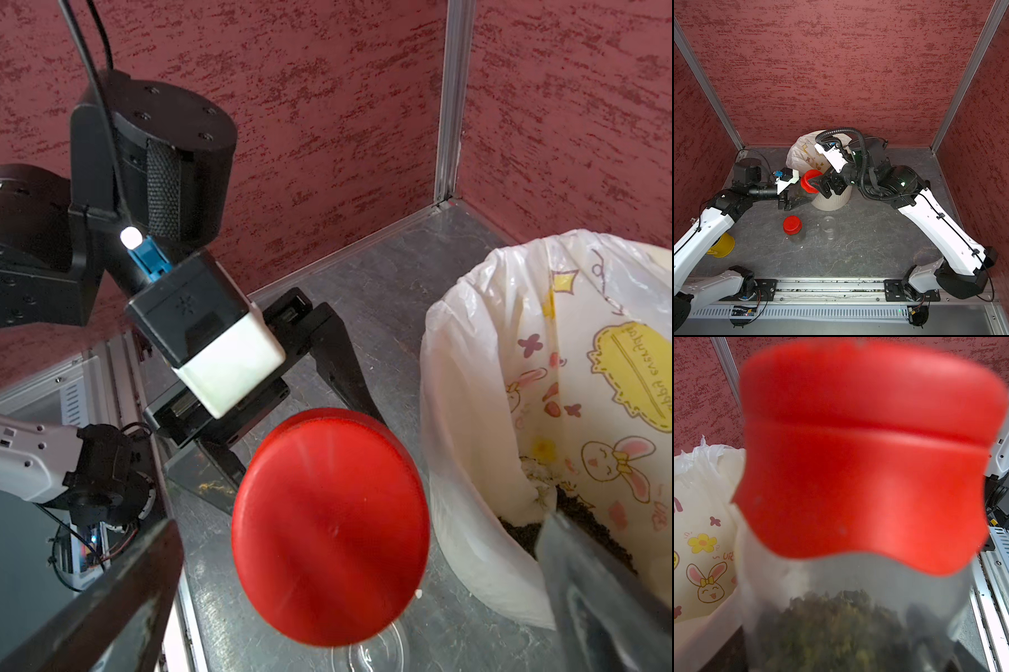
**Question:** How far do I need to slide sideways to line up with the white bag seen at [640, 409] (cm)?
**Answer:** 24.9 cm to the right.

**Question:** What's the approach distance from the fingertips to the white bag seen at [640, 409] (cm)?
**Answer:** 20.8 cm.

